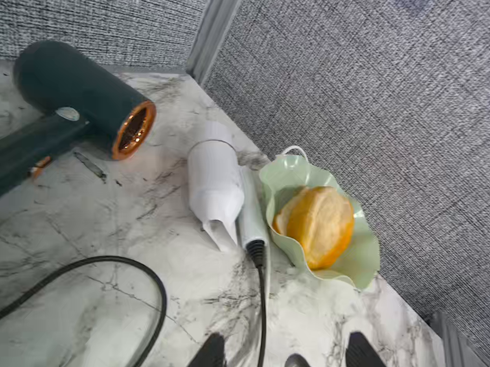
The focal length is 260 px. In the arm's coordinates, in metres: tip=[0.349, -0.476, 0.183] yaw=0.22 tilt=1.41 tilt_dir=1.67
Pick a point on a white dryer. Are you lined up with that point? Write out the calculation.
White dryer: at (214, 183)
Going straight down, the gripper lands: below the image
Gap right in the image ≈ -0.018 m
Gap up in the image ≈ 0.194 m
Image right, in the arm's axes = (cos(yaw), sin(yaw)) = (cos(0.22), sin(0.22)) = (0.976, 0.218)
Image up, in the arm's axes = (-sin(yaw), cos(yaw)) = (-0.218, 0.976)
Move = gap right × image right + gap up × image up = -0.018 × (0.976, 0.218) + 0.194 × (-0.218, 0.976) = (-0.060, 0.185) m
Goal = tip + move = (0.349, -0.476) + (-0.060, 0.185) = (0.289, -0.291) m
Distance to move = √((-0.060)² + 0.185²) = 0.194 m
Lined up (within 0.02 m)? 0.194 ≥ 0.02, so no
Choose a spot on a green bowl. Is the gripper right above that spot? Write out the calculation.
Green bowl: at (356, 265)
Going straight down, the gripper lands: below the image
Gap right in the image ≈ 0.208 m
Gap up in the image ≈ 0.191 m
Image right, in the arm's axes = (cos(yaw), sin(yaw)) = (cos(0.22), sin(0.22)) = (0.976, 0.218)
Image up, in the arm's axes = (-sin(yaw), cos(yaw)) = (-0.218, 0.976)
Move = gap right × image right + gap up × image up = 0.208 × (0.976, 0.218) + 0.191 × (-0.218, 0.976) = (0.161, 0.232) m
Goal = tip + move = (0.349, -0.476) + (0.161, 0.232) = (0.510, -0.244) m
Distance to move = √(0.161² + 0.232²) = 0.282 m
Lined up (within 0.02 m)? 0.282 ≥ 0.02, so no
